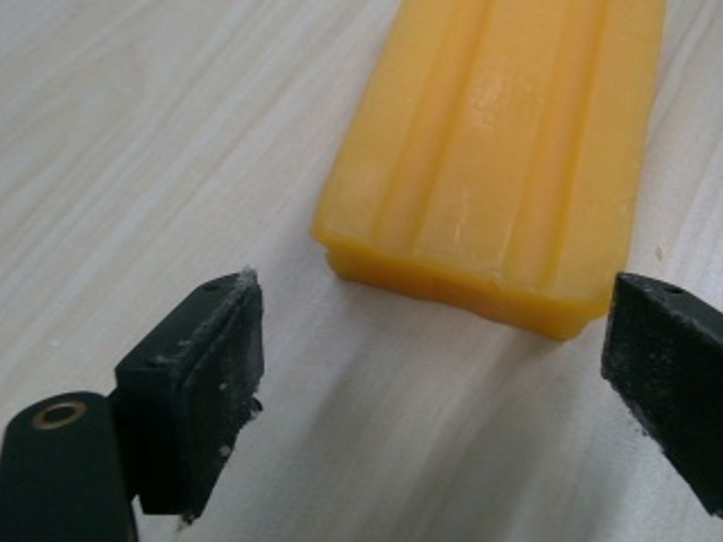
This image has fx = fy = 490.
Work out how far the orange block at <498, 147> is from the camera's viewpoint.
11.6 cm
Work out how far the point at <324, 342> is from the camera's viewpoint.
13.6 cm
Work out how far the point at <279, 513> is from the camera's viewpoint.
12.2 cm
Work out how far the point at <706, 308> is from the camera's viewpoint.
7.6 cm
